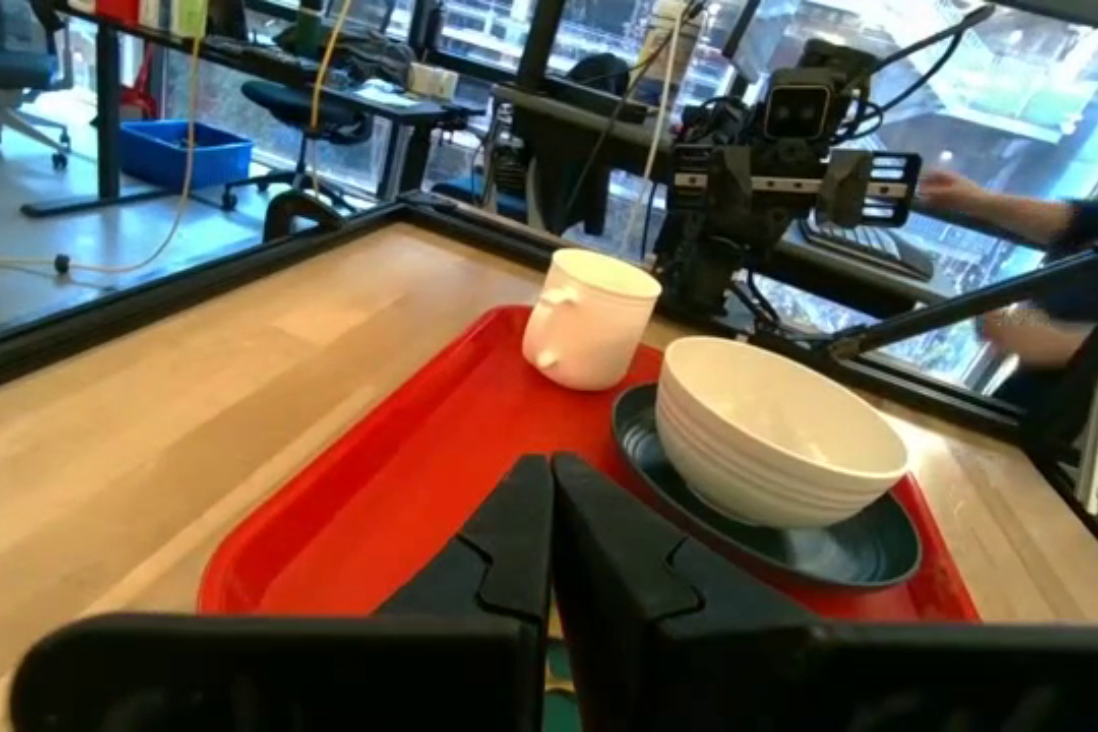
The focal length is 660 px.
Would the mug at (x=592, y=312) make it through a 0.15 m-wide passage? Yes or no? Yes
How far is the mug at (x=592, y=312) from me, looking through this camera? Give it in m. 0.483 m
